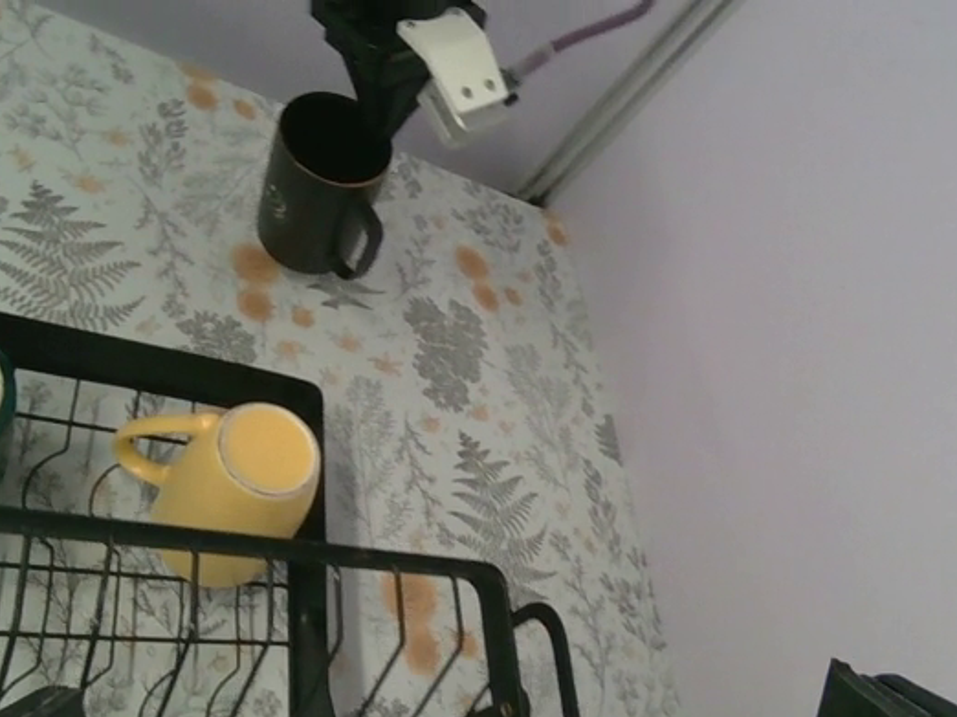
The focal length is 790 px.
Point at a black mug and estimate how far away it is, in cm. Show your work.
Pixel: (334, 211)
Edge pixels: (314, 272), (337, 95)
Size in pixels = √((337 - 314)² + (272 - 95)²) = 178 px
Physical size ≈ 13.2 cm
Distance from the camera = focal length × physical size / size in pixels = 790 × 13.2 / 178 = 58.6 cm
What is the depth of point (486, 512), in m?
0.653
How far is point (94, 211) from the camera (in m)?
0.571
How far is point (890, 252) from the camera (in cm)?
58.1
